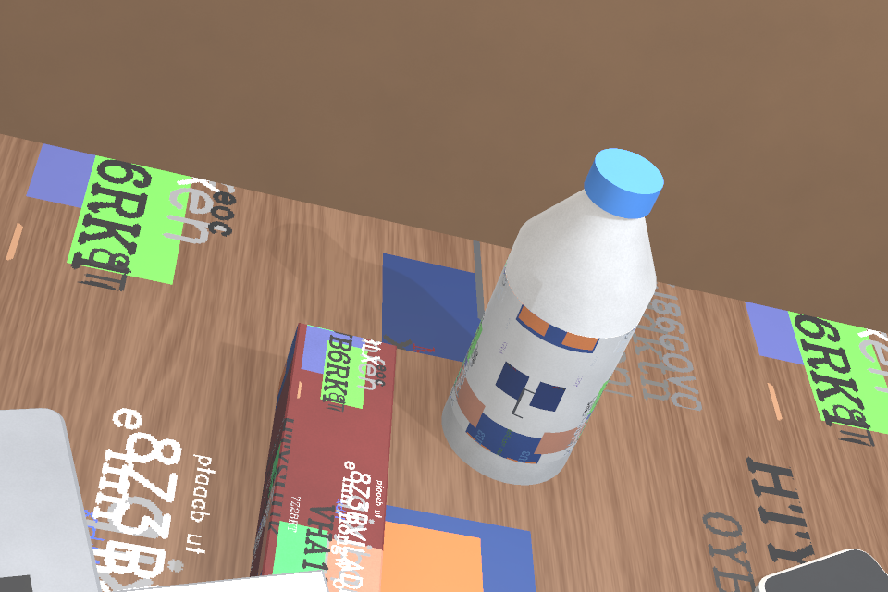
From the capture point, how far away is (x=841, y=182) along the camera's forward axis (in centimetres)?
84.6

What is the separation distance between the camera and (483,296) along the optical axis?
770mm

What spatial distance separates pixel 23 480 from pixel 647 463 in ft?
0.975

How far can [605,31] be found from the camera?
77.7 cm

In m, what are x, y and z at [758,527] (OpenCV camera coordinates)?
(0.151, 0.111, 0.700)

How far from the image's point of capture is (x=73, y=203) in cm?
72.8

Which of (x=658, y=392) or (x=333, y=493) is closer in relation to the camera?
(x=333, y=493)

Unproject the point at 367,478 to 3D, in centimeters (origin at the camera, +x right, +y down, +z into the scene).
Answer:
(-3.1, 7.4, 59.0)

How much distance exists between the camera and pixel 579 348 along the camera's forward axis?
618 millimetres

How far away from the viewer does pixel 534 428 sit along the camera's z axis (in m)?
0.649

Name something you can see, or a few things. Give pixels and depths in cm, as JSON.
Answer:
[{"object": "bottle", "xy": [556, 326], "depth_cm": 61.2}]

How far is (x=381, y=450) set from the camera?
0.604 metres

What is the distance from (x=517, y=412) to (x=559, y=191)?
0.232 metres

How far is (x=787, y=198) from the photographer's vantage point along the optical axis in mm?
852

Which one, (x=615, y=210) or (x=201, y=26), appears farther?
(x=201, y=26)

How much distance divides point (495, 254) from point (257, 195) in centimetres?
13.3

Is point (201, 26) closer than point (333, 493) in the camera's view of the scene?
No

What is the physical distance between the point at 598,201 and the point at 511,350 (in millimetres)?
80
